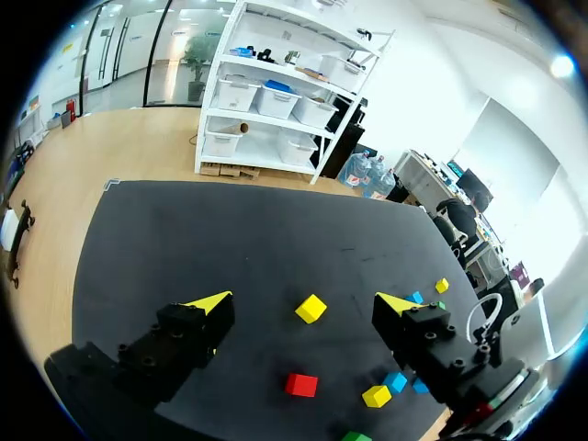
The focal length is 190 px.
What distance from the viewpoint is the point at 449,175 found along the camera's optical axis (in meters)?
2.263

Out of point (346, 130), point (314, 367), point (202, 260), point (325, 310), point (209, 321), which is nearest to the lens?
point (209, 321)

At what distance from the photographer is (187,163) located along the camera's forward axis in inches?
55.90

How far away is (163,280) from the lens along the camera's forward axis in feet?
0.710

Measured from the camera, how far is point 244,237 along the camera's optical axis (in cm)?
33.0

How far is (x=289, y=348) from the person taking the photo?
234mm

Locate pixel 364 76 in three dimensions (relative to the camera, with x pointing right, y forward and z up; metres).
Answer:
(0.498, 1.174, 1.200)

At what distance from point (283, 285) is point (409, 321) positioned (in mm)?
255

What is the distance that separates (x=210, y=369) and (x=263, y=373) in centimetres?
6.9

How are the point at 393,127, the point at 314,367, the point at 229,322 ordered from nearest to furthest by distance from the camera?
1. the point at 229,322
2. the point at 314,367
3. the point at 393,127

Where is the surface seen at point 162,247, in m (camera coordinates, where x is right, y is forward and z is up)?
(-0.222, 0.246, -0.036)

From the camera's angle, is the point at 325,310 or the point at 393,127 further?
the point at 393,127

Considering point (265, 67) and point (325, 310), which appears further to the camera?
point (265, 67)

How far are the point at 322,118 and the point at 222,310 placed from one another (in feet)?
5.269

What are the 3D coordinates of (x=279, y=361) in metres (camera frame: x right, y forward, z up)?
(-0.031, 0.215, -0.187)

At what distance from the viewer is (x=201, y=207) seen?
33.1cm

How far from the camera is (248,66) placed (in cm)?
118.0

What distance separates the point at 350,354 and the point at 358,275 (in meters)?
0.167

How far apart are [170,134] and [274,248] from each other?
2154mm

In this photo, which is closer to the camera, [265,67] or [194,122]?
[265,67]

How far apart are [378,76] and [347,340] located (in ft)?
7.834

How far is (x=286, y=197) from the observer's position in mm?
449

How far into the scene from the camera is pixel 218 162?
137.6cm
